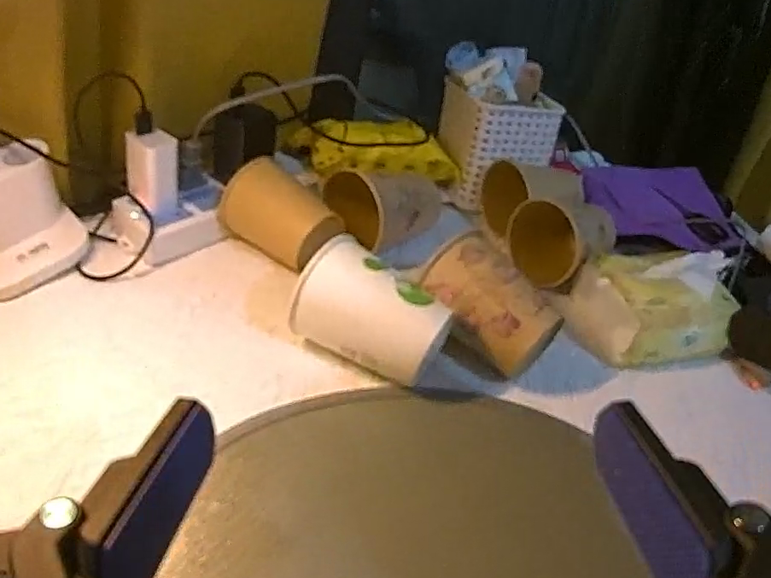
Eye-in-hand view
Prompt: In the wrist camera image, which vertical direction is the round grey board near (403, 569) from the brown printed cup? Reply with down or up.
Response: down

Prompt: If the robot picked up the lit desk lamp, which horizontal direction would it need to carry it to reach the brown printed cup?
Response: right

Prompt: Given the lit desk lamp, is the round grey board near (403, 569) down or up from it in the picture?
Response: down

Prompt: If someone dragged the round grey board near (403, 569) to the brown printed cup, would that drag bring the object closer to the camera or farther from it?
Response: farther

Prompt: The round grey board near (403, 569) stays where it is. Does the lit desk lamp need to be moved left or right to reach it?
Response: right

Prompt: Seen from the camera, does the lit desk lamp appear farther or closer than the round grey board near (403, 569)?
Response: farther

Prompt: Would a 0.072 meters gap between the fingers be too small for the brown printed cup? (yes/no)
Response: no

